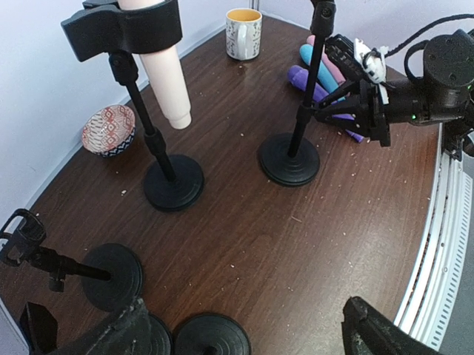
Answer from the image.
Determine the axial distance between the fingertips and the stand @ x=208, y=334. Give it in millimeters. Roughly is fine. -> approximately 129 mm
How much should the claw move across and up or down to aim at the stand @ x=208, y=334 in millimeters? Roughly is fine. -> 52 mm left / 231 mm down
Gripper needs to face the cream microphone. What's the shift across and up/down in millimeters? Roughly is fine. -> 72 mm left / 103 mm up
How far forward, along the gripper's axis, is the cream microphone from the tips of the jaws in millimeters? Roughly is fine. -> approximately 148 mm
